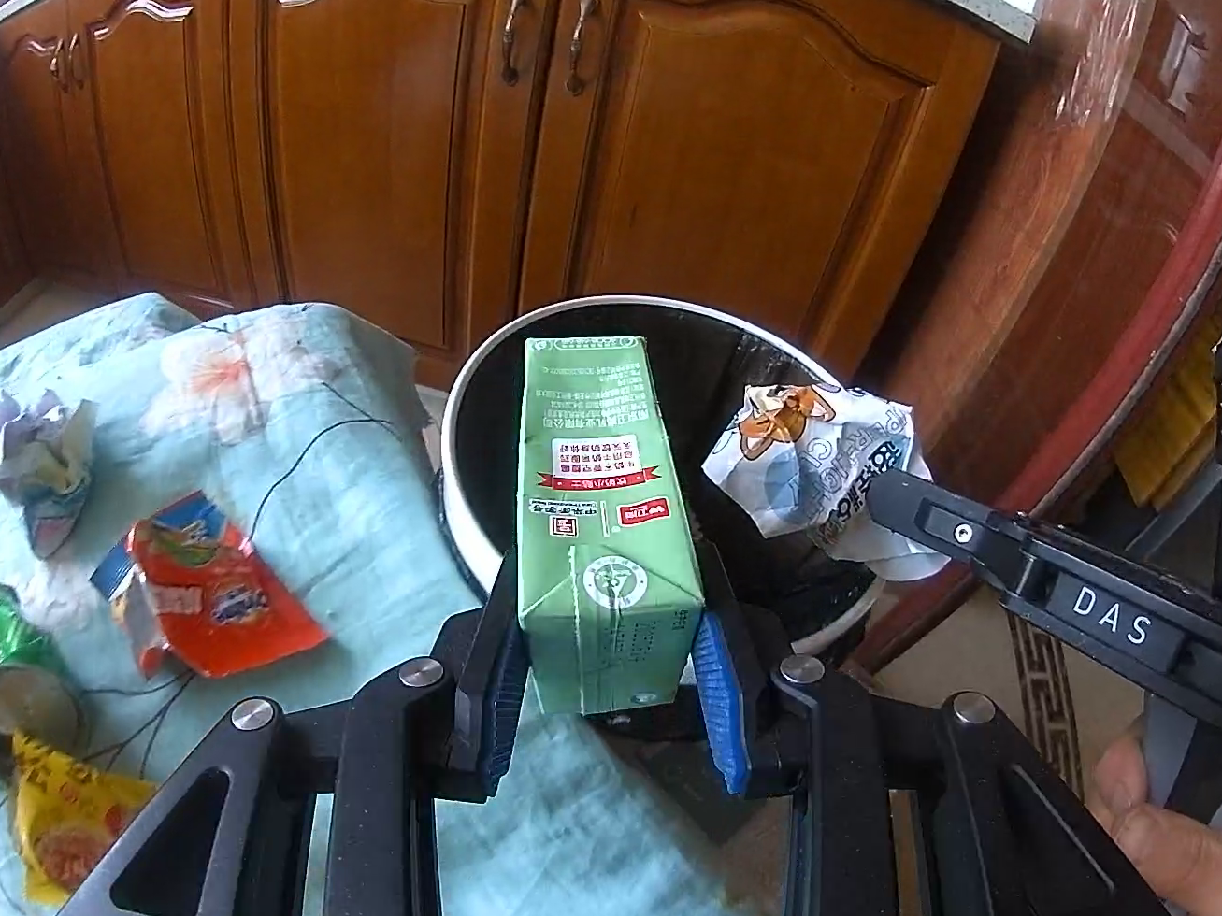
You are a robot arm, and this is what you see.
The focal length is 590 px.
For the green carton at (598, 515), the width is 1.3 inches.
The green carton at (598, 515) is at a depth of 4.5 inches.
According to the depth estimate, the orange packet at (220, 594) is 6.3 inches from the camera.
